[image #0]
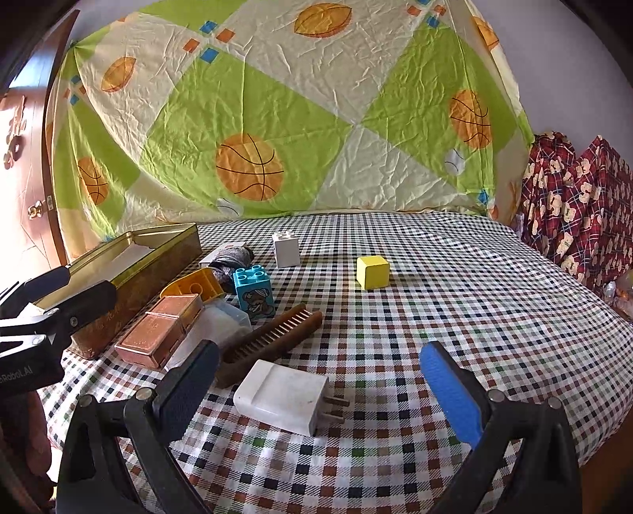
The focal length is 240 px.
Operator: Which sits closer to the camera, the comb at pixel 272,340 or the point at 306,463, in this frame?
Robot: The point at 306,463
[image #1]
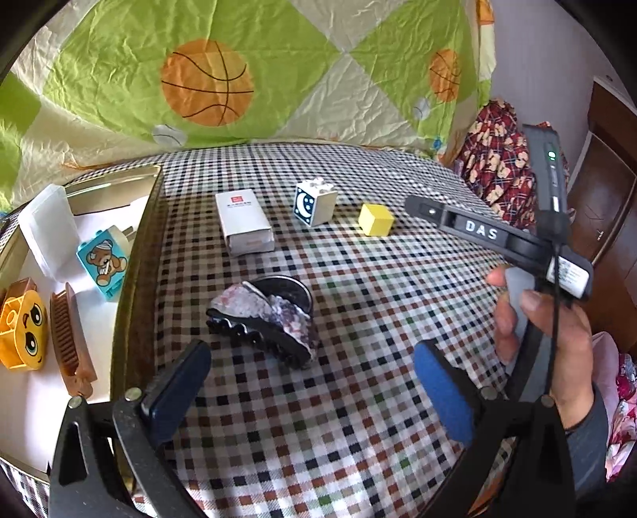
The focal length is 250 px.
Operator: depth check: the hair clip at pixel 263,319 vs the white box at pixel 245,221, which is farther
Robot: The white box
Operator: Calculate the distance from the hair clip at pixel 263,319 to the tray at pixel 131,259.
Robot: 9.1 cm
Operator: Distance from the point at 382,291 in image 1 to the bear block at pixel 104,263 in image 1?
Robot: 22.1 cm
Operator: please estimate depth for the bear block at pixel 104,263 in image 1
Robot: 12.2 cm
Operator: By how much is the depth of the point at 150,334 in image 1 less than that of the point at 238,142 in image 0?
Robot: 32.1 cm
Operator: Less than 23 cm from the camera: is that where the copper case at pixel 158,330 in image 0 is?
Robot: Yes
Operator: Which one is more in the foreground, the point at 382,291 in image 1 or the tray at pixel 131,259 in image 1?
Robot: The tray at pixel 131,259 in image 1
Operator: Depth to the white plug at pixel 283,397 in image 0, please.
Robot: 12.0 cm
